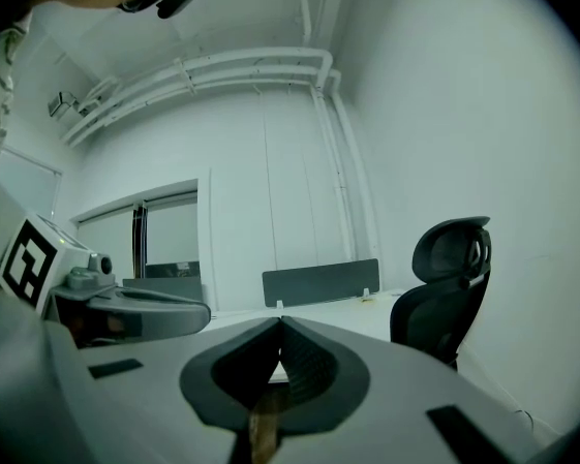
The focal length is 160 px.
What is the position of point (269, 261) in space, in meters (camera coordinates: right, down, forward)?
(-0.148, 0.215, 1.098)

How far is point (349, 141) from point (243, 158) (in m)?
0.94

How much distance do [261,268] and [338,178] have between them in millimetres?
904

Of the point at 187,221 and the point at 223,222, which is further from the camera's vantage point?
the point at 187,221

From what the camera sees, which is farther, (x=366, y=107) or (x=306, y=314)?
(x=366, y=107)

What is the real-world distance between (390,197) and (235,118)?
1539 millimetres

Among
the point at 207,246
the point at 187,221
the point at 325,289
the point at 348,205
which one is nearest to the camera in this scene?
the point at 325,289

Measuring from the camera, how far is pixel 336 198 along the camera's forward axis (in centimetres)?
116.7

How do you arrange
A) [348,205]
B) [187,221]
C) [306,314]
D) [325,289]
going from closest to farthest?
[306,314], [325,289], [348,205], [187,221]

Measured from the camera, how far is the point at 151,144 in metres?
1.15

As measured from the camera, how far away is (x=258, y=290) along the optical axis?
1058 mm

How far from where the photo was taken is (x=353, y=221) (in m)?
1.17

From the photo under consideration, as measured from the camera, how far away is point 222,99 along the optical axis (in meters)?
1.29

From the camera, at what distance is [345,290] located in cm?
98.4

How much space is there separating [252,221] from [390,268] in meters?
1.10

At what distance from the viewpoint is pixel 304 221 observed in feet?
3.83

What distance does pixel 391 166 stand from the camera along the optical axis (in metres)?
1.05

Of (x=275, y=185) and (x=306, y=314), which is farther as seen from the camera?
(x=275, y=185)

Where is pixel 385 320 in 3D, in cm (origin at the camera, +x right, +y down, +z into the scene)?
(44.6, 40.6, 60.1)

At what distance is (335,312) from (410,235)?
2.410 feet

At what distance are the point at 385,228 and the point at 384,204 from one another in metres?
0.20

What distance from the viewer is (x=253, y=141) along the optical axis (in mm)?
1236

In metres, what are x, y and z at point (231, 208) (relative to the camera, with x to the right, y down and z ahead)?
(-0.445, -0.183, 1.131)
